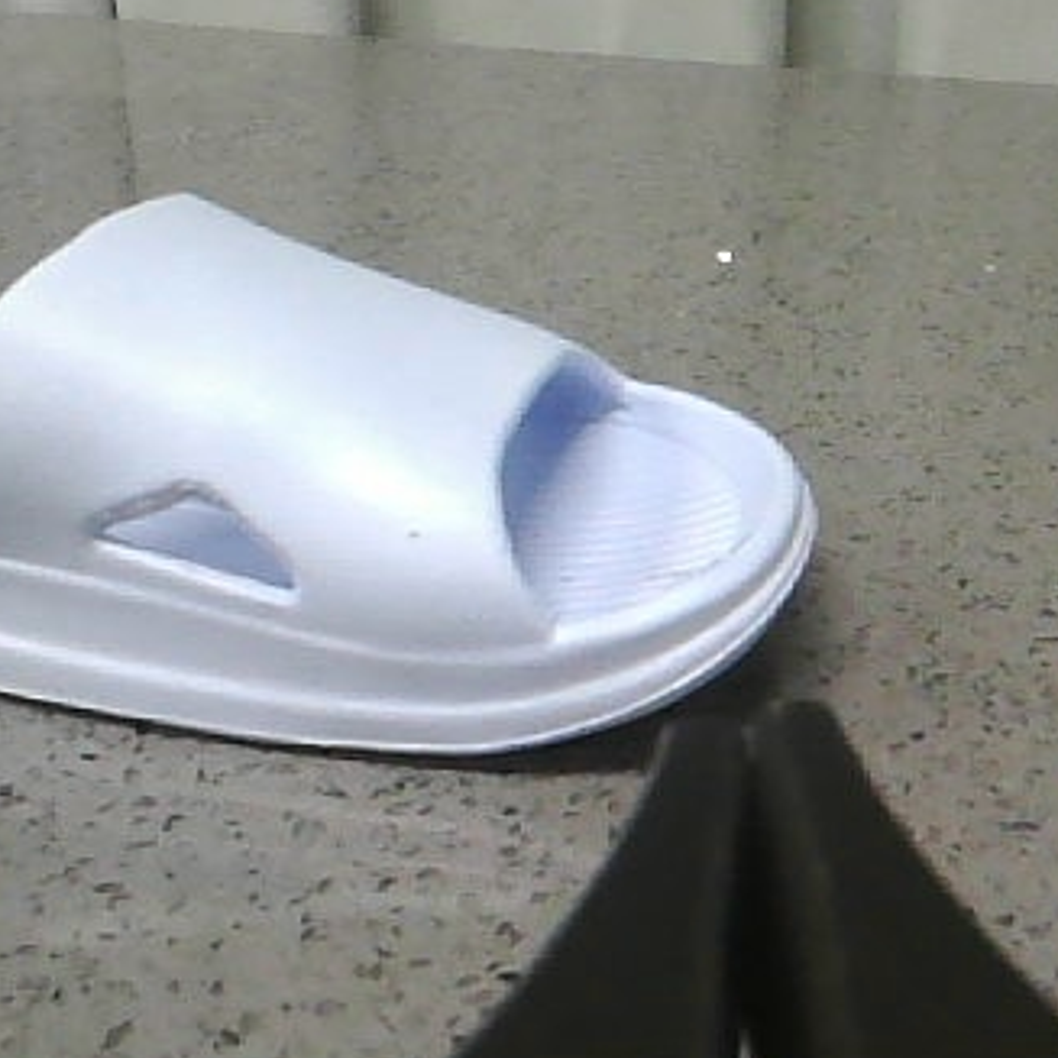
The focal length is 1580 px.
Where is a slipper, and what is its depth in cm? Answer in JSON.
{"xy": [234, 483], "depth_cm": 23.2}
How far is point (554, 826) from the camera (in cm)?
22.9
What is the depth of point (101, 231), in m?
0.256
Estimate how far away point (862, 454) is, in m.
0.334
